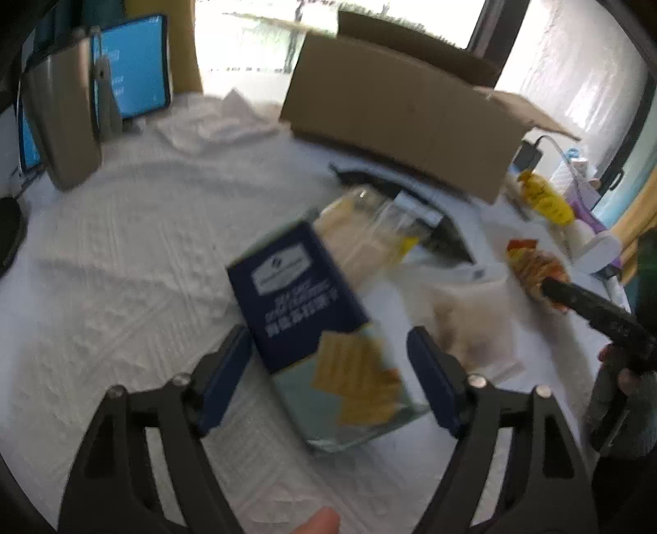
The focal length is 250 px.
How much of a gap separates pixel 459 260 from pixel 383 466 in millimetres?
167

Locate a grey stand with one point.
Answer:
(61,115)

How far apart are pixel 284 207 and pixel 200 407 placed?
0.157m

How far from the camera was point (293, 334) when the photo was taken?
0.354 ft

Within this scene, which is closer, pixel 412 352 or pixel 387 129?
pixel 412 352

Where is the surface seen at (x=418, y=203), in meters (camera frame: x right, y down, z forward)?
(0.073, -0.049, 0.186)

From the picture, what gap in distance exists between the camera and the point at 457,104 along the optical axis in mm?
192

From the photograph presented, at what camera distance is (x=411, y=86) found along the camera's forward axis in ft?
0.625

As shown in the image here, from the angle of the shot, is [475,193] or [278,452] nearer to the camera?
[278,452]

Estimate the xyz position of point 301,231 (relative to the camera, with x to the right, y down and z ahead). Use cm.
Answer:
(-1.2, -1.7, 12.2)

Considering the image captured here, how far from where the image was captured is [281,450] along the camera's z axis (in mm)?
96

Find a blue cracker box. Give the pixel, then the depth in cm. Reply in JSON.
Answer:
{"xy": [324, 324], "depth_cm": 10.8}

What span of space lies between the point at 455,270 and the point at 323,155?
0.182m

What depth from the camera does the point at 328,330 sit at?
10.7 cm

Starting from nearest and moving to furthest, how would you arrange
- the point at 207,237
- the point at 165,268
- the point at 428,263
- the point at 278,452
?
1. the point at 278,452
2. the point at 165,268
3. the point at 207,237
4. the point at 428,263

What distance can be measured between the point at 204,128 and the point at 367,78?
0.189 meters

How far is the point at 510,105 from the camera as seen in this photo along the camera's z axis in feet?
0.799

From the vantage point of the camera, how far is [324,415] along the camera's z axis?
0.315 ft

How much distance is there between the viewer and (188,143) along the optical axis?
0.215 meters
